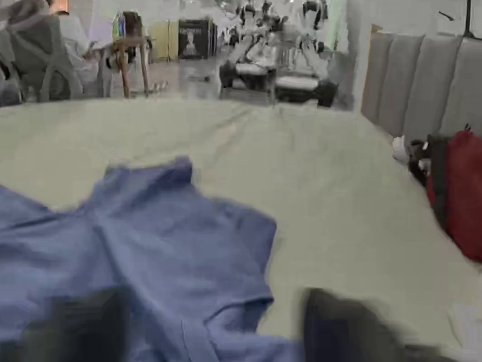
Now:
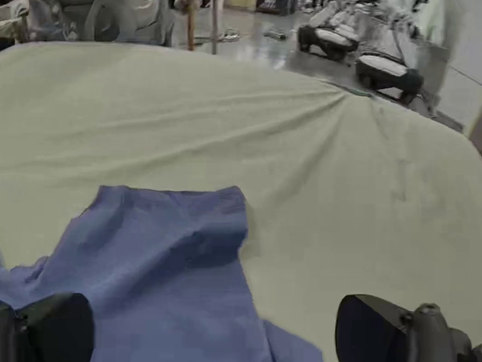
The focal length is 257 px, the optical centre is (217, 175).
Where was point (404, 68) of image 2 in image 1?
[317, 80]
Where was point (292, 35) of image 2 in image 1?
[214, 75]
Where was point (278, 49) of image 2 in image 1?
[204, 90]
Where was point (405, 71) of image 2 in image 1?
[318, 83]
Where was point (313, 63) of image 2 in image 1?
[236, 95]
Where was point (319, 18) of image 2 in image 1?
[237, 54]
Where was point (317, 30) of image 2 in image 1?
[236, 65]
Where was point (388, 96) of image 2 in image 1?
[308, 108]
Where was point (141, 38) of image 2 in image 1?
[90, 95]
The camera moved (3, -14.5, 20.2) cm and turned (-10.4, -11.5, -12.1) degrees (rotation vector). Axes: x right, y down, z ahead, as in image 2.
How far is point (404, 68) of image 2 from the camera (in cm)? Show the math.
Same point in image 1: (317, 80)
Lens distortion: too large to triangulate
Depth by eye: about 192.1 cm
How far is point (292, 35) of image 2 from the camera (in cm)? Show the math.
Same point in image 1: (214, 75)
Lens distortion: too large to triangulate
Depth by eye: about 369.2 cm
